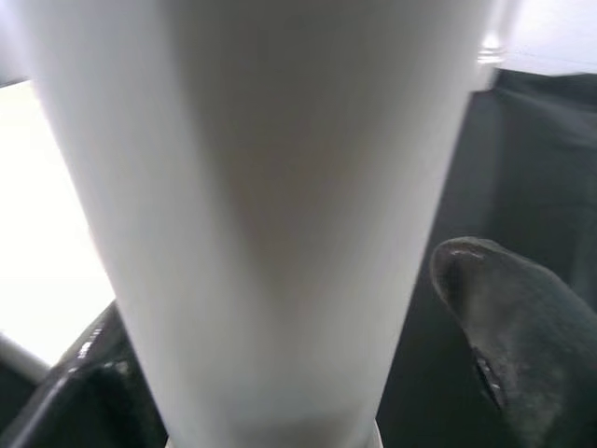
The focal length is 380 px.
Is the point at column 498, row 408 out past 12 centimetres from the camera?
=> No
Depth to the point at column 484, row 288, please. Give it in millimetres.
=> 78 millimetres
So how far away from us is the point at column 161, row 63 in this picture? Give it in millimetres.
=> 37 millimetres
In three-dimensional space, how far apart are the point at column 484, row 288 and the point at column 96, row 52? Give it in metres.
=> 0.078 metres
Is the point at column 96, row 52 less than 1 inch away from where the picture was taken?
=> No
